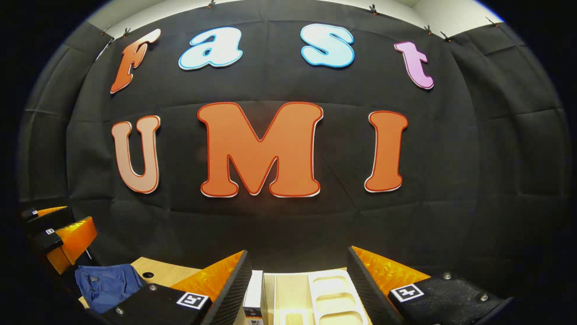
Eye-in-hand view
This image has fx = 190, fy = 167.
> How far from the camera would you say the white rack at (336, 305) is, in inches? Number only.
11.0
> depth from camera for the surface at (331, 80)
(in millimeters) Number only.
544
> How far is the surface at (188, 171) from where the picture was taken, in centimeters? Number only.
52.8
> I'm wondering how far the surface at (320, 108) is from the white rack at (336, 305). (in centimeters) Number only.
58.4
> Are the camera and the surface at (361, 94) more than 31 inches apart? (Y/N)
N
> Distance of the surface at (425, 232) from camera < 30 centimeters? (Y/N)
N
